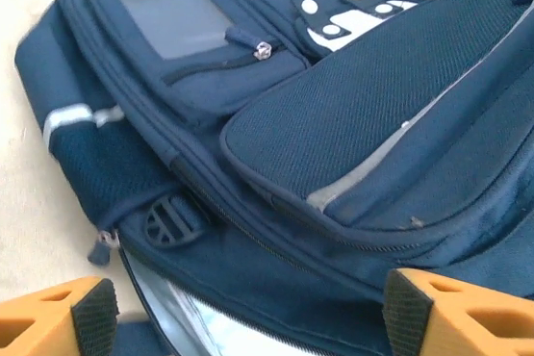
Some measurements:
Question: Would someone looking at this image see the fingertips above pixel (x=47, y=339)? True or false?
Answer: true

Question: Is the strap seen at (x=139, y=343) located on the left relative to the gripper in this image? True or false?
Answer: true

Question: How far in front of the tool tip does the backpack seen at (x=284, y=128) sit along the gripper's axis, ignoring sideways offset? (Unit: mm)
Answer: 124

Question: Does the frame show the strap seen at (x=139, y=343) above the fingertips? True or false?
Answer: false

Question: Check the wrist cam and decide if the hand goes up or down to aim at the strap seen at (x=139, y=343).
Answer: down

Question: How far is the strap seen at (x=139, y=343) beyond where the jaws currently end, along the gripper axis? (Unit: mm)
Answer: 87

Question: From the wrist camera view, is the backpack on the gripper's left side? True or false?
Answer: false

